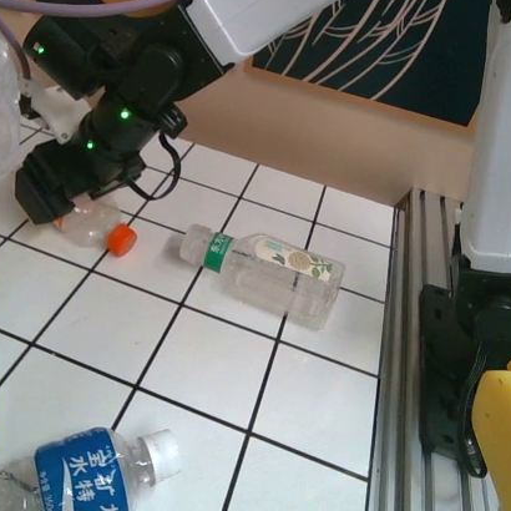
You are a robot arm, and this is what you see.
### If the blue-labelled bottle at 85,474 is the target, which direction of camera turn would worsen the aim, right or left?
Right

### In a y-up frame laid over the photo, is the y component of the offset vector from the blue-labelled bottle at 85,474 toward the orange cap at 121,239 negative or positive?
Positive

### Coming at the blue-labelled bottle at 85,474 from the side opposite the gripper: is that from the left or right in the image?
Left

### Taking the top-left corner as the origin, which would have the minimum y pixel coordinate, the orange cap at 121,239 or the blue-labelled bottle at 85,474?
The orange cap

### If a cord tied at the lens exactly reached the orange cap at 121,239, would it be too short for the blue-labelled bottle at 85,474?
No

